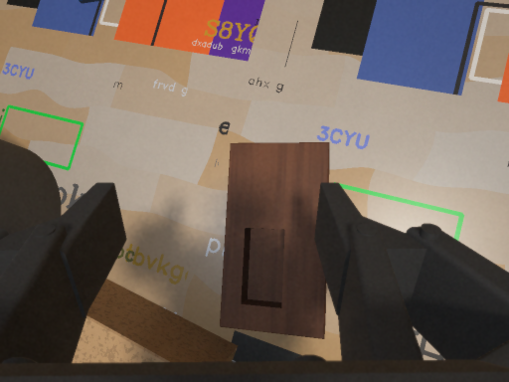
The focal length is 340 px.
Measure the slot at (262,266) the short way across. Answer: about 0.8 inches
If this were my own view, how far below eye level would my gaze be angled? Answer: about 76 deg
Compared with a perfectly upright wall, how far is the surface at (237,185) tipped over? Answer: about 90 deg
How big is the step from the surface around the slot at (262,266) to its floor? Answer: about 0.5 inches
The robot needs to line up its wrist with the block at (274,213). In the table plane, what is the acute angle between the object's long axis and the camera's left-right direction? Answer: about 87 deg
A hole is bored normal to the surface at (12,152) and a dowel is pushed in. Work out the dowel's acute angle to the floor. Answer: about 5 deg
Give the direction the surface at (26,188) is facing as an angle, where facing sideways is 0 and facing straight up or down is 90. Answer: about 4 deg
